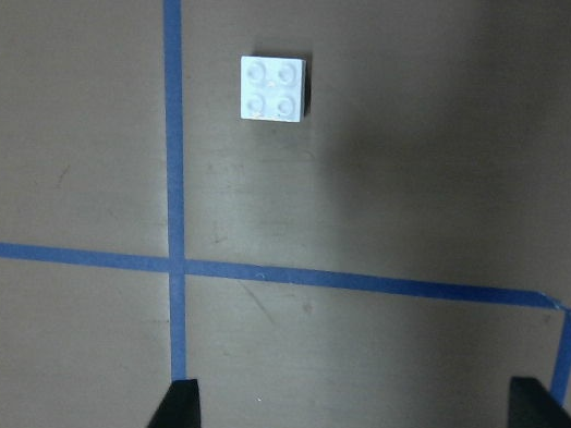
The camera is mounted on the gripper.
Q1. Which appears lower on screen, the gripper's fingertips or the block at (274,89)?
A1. In the image, the gripper's fingertips appear lower than the block at (274,89).

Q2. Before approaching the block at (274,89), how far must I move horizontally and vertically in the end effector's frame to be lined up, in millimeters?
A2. It's 36 mm left and 104 mm up in the gripper's frame.

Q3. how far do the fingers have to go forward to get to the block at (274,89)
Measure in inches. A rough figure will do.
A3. 5 in more.

